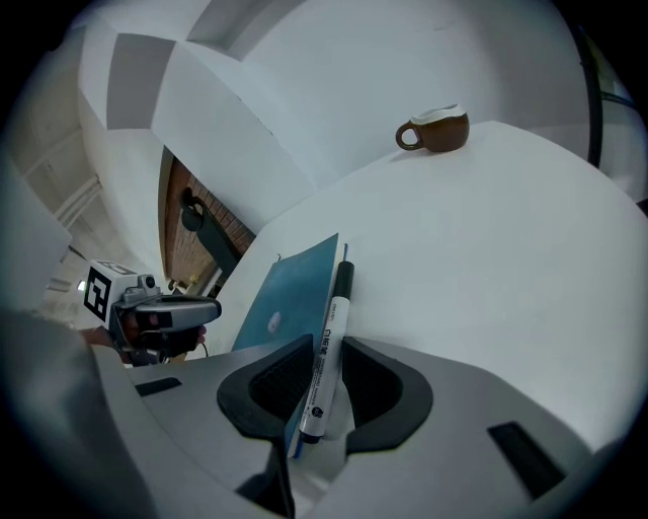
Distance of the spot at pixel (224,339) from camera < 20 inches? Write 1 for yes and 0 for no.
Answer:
1
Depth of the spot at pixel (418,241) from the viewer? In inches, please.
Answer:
4.9
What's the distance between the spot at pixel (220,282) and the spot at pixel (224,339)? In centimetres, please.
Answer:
226.8
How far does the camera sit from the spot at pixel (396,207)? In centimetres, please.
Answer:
17.7
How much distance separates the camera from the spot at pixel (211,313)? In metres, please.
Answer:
0.155
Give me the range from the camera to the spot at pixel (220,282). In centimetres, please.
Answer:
200.5
